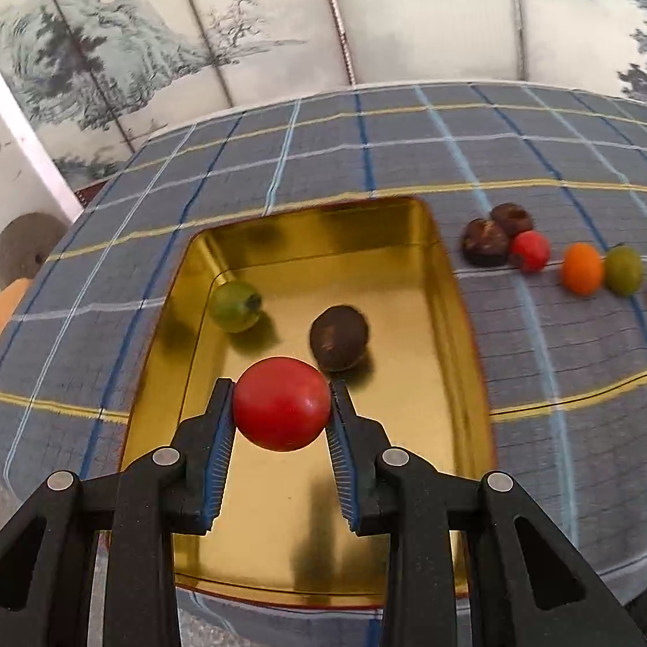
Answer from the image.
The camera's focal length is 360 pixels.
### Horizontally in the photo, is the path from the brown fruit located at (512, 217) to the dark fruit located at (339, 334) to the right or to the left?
left

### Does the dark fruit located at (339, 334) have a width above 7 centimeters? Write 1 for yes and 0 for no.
0

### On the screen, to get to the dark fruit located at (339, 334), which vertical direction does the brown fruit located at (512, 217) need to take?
down

